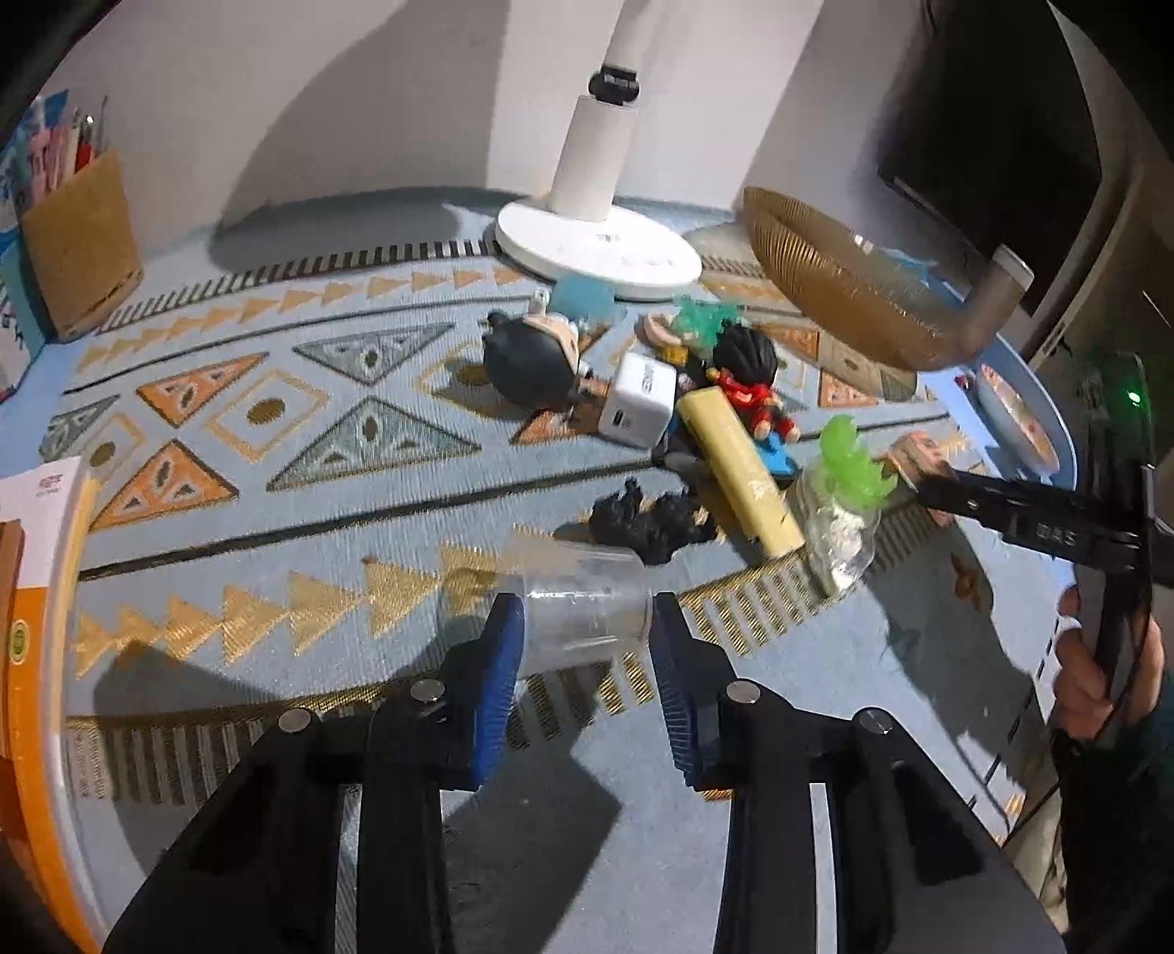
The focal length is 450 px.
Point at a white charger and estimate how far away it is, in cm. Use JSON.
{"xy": [637, 409], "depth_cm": 17.8}
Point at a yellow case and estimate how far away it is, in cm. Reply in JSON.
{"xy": [760, 508], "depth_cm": 17.0}
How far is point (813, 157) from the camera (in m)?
0.367
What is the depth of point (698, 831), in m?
0.107
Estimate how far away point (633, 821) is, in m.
0.107
